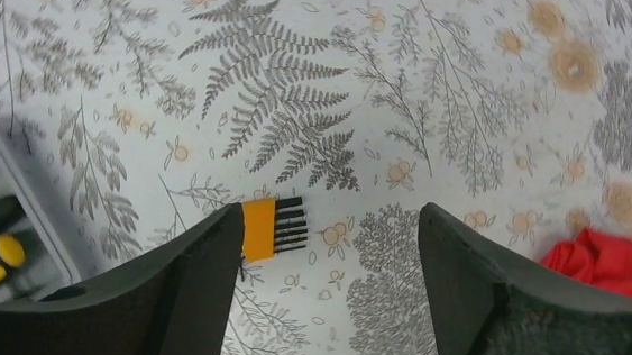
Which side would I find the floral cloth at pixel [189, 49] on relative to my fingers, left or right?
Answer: left
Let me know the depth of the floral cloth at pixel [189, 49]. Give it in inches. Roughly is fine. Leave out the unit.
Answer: 11
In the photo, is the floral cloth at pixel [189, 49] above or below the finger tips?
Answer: above
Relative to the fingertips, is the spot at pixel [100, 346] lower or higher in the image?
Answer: lower
